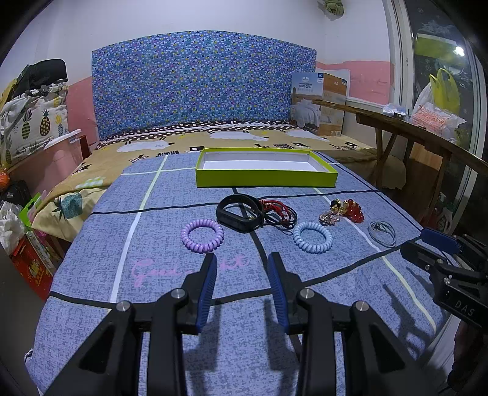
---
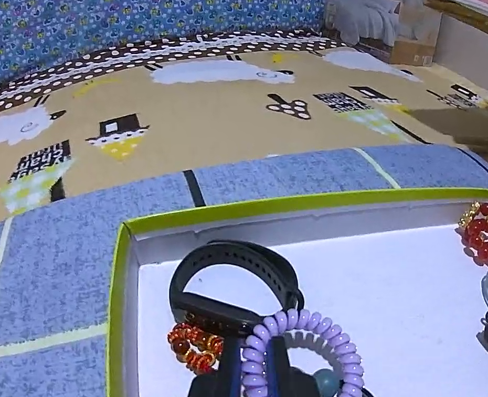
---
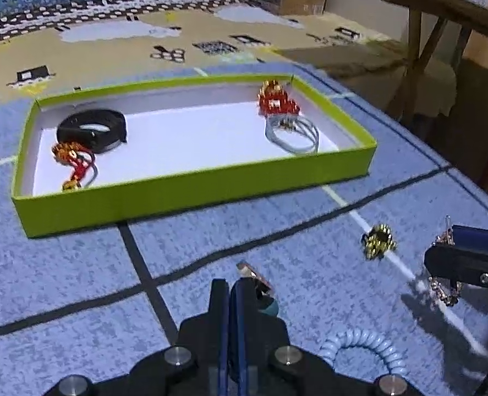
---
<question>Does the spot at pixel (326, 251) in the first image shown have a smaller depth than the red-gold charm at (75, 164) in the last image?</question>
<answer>yep</answer>
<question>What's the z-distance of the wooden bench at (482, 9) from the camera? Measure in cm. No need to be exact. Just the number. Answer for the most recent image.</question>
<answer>32</answer>
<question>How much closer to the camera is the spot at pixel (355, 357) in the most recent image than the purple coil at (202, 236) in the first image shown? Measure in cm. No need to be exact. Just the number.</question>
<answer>6</answer>
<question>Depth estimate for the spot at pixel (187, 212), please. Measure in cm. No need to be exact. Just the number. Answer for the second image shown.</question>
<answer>17</answer>
